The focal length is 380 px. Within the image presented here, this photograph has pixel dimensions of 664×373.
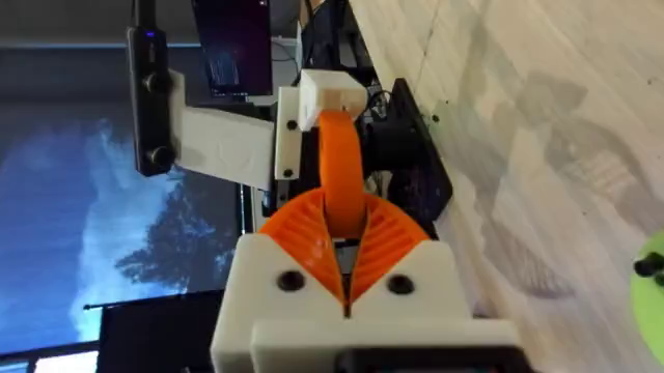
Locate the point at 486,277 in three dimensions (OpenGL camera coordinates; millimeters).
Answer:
(145, -94, -369)

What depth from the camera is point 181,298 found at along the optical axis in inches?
66.35

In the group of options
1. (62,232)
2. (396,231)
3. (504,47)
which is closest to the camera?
(396,231)

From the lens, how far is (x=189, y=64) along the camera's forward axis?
3106 millimetres

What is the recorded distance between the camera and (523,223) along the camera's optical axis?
12.29 inches

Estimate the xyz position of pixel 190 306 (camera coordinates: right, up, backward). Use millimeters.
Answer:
(-647, -554, -1678)

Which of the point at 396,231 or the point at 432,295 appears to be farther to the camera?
the point at 396,231

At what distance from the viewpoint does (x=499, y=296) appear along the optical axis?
350mm

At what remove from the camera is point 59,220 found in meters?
2.233

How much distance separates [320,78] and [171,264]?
2.307 metres

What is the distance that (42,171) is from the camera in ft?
7.778

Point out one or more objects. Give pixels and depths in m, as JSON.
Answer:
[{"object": "wedge", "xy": [340, 177], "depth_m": 0.180}]

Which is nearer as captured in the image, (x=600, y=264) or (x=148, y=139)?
(x=600, y=264)

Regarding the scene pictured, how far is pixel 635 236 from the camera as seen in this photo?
0.722ft

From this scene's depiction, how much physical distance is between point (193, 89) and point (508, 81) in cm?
301.0

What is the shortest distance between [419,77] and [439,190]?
15.2 cm

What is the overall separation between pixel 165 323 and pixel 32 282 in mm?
1011

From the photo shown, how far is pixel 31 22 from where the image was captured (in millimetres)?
2809
